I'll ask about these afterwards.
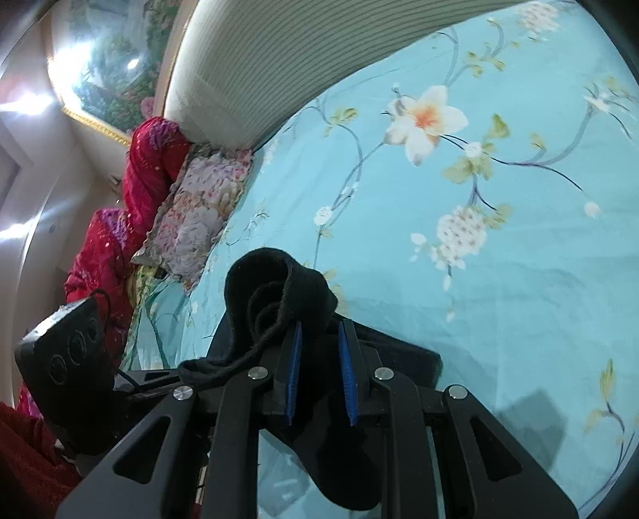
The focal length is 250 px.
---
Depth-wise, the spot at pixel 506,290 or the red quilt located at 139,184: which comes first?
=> The spot at pixel 506,290.
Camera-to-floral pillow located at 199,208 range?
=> 60.5 centimetres.
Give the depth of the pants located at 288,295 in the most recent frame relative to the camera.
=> 13.1 centimetres.
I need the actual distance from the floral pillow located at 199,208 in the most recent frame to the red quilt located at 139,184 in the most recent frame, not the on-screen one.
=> 23.2 centimetres.
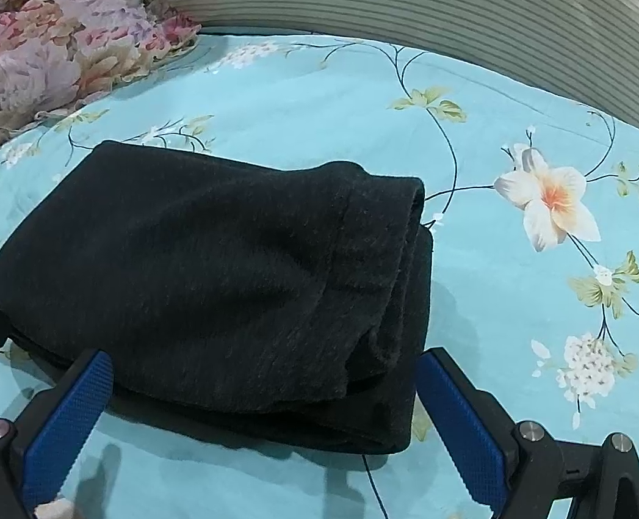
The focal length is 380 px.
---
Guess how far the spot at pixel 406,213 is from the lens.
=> 15.3 centimetres.
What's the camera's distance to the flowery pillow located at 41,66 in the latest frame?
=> 33.3 centimetres.
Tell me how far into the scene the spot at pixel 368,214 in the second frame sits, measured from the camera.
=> 15.5 centimetres.
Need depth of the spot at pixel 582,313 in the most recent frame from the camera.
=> 20.9 centimetres.
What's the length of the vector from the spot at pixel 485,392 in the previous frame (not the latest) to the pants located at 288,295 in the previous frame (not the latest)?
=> 12.7 centimetres.
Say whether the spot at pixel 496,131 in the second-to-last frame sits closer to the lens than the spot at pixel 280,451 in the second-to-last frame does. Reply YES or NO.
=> YES.
